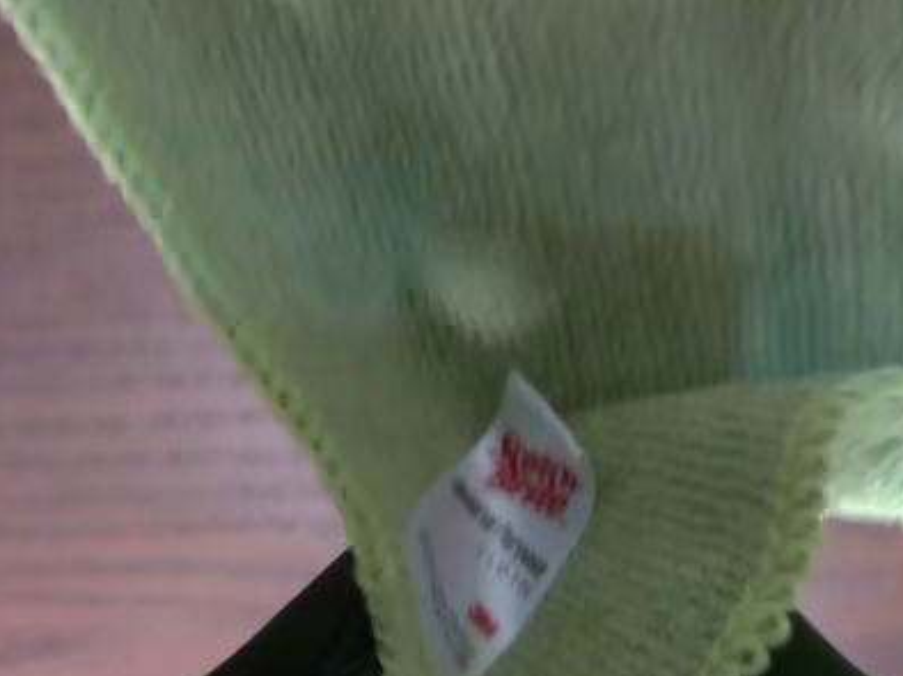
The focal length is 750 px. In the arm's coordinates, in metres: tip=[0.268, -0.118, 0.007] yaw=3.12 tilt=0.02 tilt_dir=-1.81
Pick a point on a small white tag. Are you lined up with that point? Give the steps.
Small white tag: pixel (500, 516)
Spot straight below the gripper: (529, 561)
Gap right in the image ≈ -0.004 m
Gap up in the image ≈ 0.010 m
Image right, in the arm's axes = (cos(yaw), sin(yaw)) = (cos(3.12), sin(3.12)) = (-1.000, 0.022)
Image up, in the arm's axes = (-sin(yaw), cos(yaw)) = (-0.022, -1.000)
Move = gap right × image right + gap up × image up = -0.004 × (-1.000, 0.022) + 0.010 × (-0.022, -1.000) = (0.004, -0.010) m
Target = tip + move = (0.268, -0.118) + (0.004, -0.010) = (0.272, -0.128) m
Distance to move = √(0.004² + (-0.010)²) = 0.011 m
Lined up (within 0.02 m)? 0.011 < 0.02, so yes
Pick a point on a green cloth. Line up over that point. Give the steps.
Green cloth: pixel (695, 150)
Spot straight below the gripper: (529, 561)
Gap right in the image ≈ 0.018 m
Gap up in the image ≈ 0.049 m
Image right, in the arm's axes = (cos(yaw), sin(yaw)) = (cos(3.12), sin(3.12)) = (-1.000, 0.022)
Image up, in the arm's axes = (-sin(yaw), cos(yaw)) = (-0.022, -1.000)
Move = gap right × image right + gap up × image up = 0.018 × (-1.000, 0.022) + 0.049 × (-0.022, -1.000) = (-0.019, -0.049) m
Target = tip + move = (0.268, -0.118) + (-0.019, -0.049) = (0.249, -0.167) m
Distance to move = √((-0.019)² + (-0.049)²) = 0.053 m
Lined up to begin with (within 0.02 m)? 0.053 ≥ 0.02, so no
